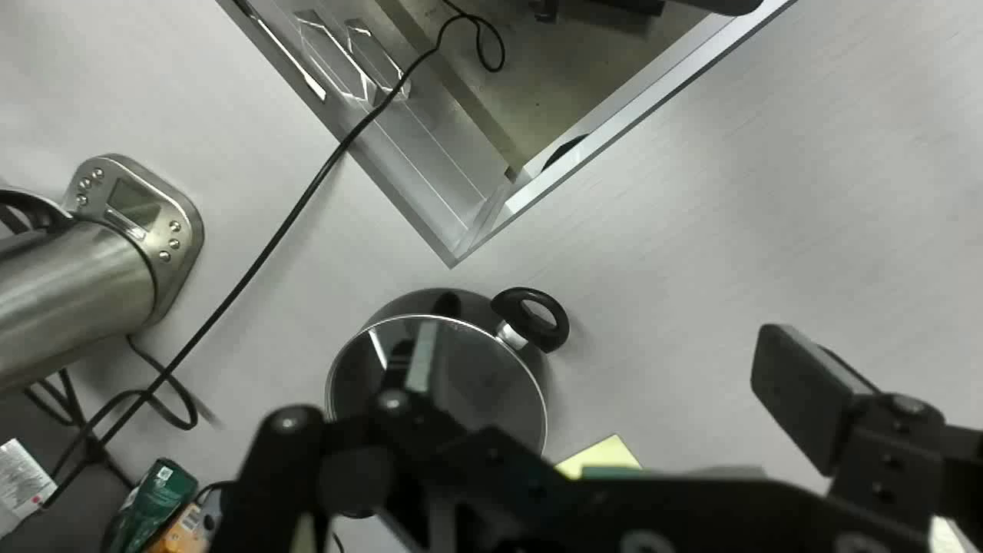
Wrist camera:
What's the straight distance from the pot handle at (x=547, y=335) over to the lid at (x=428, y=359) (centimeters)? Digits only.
43.4
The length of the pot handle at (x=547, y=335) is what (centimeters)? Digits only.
7.9
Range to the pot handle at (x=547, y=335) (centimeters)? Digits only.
56.0
